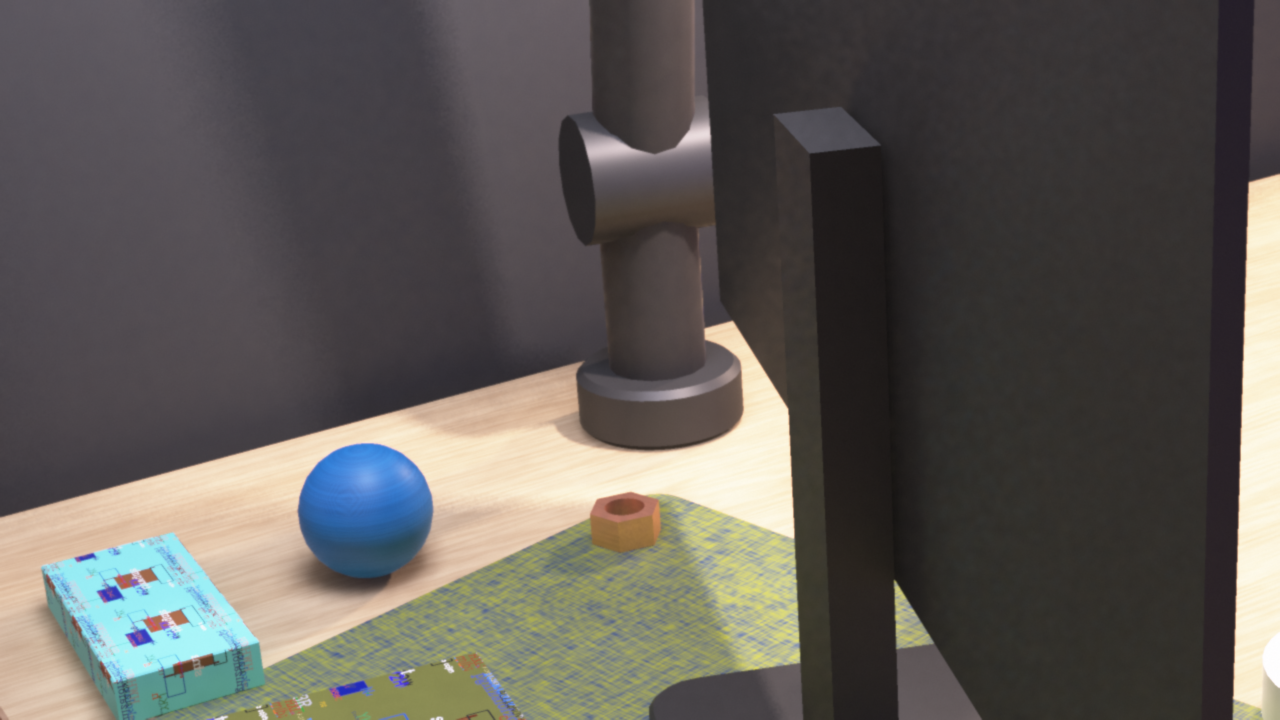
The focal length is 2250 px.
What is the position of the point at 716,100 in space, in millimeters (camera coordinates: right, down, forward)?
(36, -124, 1071)

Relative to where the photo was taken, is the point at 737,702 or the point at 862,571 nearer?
the point at 862,571

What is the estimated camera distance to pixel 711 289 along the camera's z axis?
1452 millimetres

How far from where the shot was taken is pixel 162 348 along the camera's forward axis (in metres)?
1.27

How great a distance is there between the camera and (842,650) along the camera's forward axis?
0.83 m

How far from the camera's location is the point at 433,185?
4.363 ft

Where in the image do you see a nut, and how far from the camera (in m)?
(625,522), 1.119 m

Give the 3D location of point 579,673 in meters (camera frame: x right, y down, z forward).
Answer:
(-0.027, 0.141, 1.011)

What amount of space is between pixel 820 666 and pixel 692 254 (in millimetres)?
419

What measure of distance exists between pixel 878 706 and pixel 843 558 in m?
0.06

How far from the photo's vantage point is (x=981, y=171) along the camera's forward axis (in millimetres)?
658

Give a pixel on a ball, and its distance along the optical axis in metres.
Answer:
(365, 510), 1.079 metres

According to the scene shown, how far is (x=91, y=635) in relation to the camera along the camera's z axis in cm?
102.8

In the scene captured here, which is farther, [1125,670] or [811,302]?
[811,302]

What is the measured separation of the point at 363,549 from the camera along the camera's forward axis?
1084 mm

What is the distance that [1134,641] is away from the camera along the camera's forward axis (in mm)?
576

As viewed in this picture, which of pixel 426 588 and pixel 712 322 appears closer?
pixel 426 588

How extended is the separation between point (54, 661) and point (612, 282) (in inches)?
14.39

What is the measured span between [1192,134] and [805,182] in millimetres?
285
